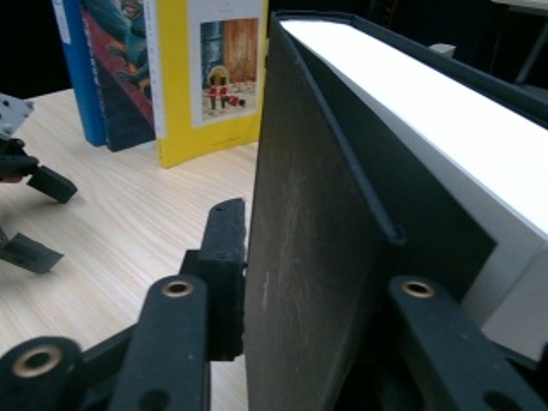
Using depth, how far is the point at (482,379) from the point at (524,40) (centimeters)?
Straight line: 205.8 cm.
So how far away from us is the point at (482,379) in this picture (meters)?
Maybe 0.052 m.
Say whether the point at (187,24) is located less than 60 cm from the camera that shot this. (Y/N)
Y
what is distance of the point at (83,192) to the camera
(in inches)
About 14.9 in.
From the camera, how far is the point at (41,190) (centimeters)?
That's 34.0 cm.
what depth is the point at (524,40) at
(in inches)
65.8 in.
